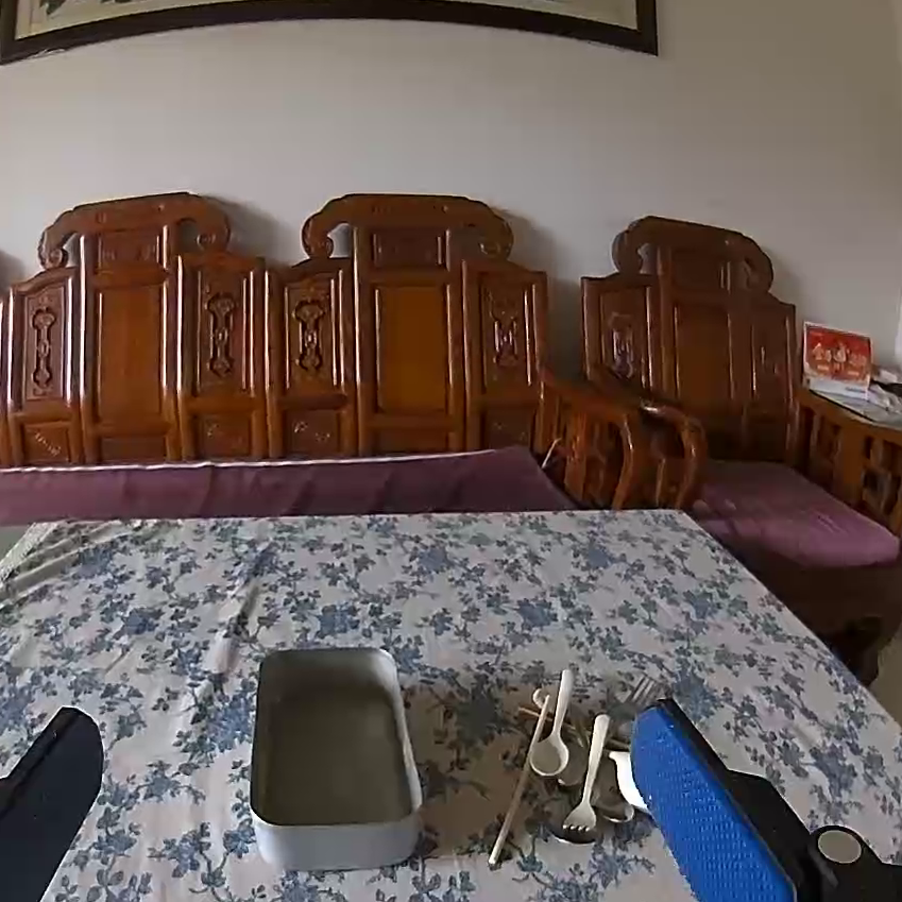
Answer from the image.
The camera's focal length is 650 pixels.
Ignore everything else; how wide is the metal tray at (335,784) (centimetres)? About 14 cm, judging by the image.
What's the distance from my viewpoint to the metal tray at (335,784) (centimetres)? Roughly 51 cm from the viewpoint.
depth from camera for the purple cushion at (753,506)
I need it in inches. It's roughly 50 in from the lens.
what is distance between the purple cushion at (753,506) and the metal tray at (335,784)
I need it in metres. It's about 1.19 m.
